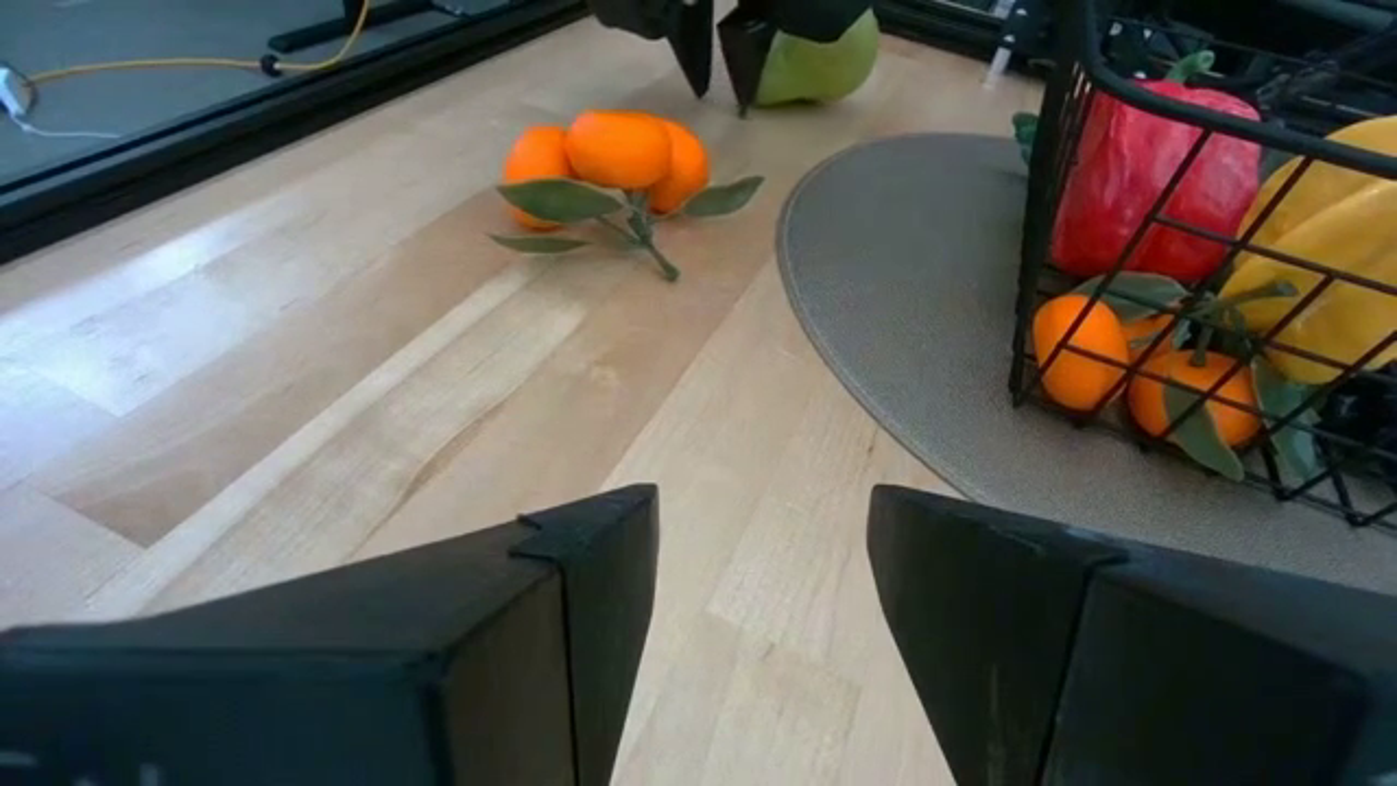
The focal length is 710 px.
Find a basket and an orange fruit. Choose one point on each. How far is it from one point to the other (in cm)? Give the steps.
Basket: pixel (1317, 457), depth ≈ 28.0 cm
Orange fruit: pixel (618, 140), depth ≈ 29.0 cm
Offset in the image plane ≈ 30.9 cm
Depth offset = 29.0 − 28.0 = 1.0 cm
Total distance = √(offset in the image plane² + depth offset²) = √(30.9² + 1.0²) = 30.9 cm
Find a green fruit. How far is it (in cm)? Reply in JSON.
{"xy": [817, 73], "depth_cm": 45.3}
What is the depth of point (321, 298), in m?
0.278
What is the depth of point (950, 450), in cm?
26.3
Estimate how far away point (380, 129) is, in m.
0.380
